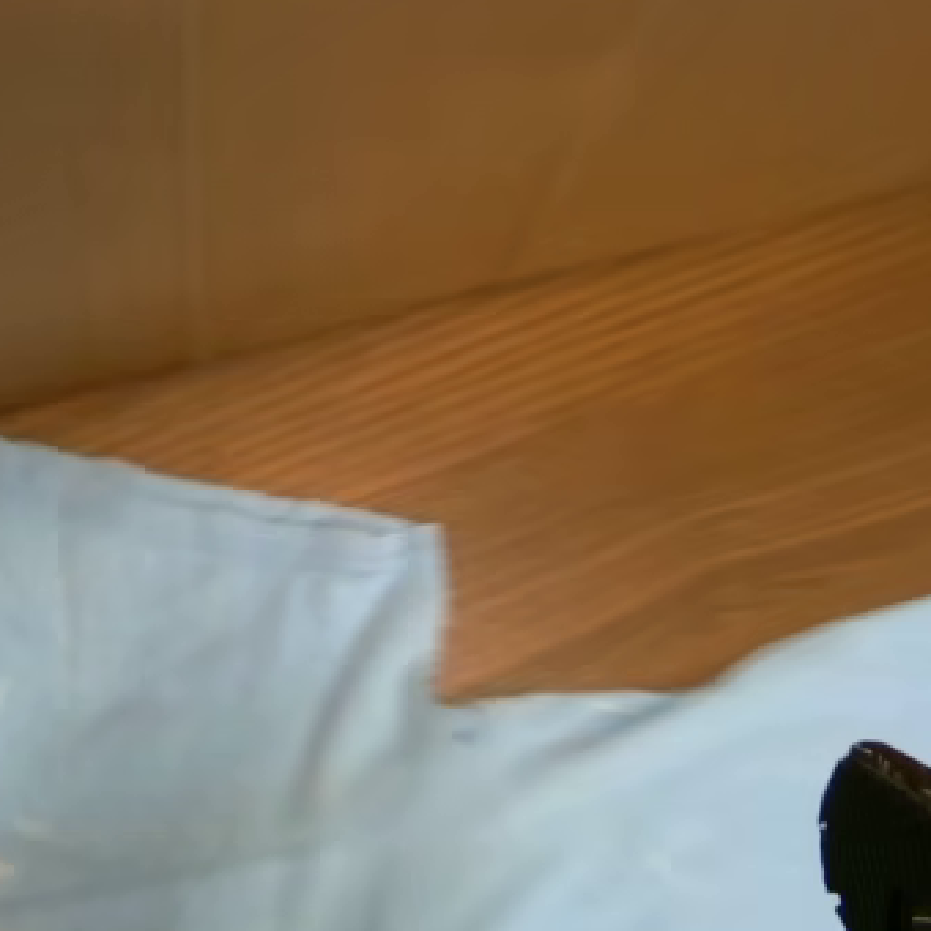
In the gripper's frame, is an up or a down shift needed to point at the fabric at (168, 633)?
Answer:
Down
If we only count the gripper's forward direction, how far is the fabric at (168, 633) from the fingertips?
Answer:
0.191 m
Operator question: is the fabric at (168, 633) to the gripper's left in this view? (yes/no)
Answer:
Yes
